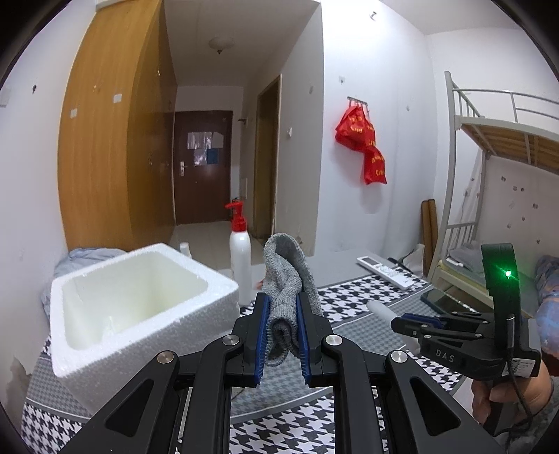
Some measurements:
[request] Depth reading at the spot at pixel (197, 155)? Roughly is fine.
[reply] 3.3 meters
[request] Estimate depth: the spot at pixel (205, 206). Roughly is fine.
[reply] 3.7 meters
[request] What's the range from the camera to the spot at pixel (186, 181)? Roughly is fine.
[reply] 3.4 meters
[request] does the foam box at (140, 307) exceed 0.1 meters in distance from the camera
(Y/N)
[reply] Y
